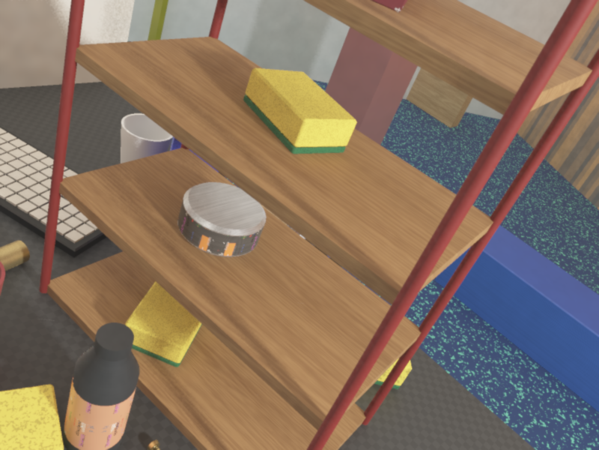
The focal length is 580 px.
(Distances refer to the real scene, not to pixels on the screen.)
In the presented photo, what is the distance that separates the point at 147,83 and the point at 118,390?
25.6 centimetres

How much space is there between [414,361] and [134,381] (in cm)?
41.1

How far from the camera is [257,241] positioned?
1.931ft

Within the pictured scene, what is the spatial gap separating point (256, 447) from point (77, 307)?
0.250m

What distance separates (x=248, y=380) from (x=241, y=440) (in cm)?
7.6

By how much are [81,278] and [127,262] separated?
63mm

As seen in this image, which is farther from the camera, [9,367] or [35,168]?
[35,168]

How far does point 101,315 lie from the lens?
2.117 feet

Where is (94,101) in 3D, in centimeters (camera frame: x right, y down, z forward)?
(-36.5, -22.0, 103.4)

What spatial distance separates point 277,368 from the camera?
47.9 cm

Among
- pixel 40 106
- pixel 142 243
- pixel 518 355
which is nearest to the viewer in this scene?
pixel 142 243

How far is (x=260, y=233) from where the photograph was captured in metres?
0.580

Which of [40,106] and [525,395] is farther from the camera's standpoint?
[525,395]

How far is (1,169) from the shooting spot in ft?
2.548

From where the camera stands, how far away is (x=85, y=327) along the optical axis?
630 millimetres

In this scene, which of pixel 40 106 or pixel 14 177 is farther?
pixel 40 106

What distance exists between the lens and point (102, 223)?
0.553m

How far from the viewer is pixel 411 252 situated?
1.369ft

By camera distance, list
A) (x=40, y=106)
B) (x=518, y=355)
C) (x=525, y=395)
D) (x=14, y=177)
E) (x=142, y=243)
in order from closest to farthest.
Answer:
(x=142, y=243)
(x=14, y=177)
(x=40, y=106)
(x=525, y=395)
(x=518, y=355)

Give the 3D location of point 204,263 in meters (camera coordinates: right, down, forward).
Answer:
(-0.091, 0.037, 0.552)

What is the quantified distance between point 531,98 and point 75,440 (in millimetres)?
460

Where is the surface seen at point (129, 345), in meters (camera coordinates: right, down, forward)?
(-0.137, 0.097, 0.468)

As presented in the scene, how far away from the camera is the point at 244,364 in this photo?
65.7 centimetres
